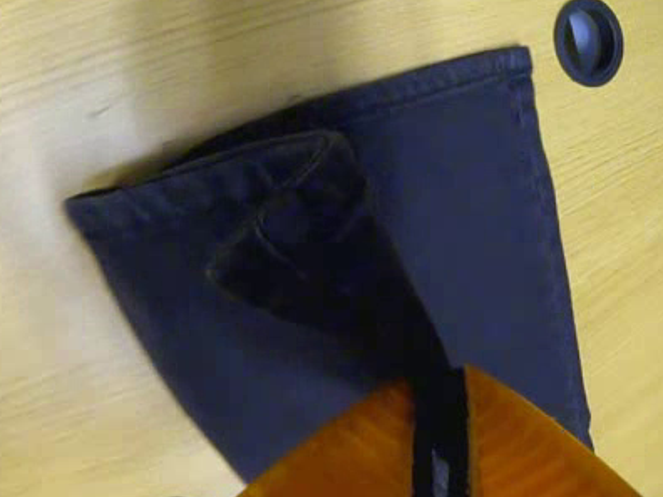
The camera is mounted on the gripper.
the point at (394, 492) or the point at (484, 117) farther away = point at (484, 117)
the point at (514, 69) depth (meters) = 0.235
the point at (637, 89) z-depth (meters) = 0.275
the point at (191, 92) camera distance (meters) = 0.203
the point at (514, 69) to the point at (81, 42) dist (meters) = 0.200
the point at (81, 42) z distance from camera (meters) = 0.182
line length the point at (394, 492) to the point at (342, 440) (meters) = 0.025
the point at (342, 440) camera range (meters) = 0.117
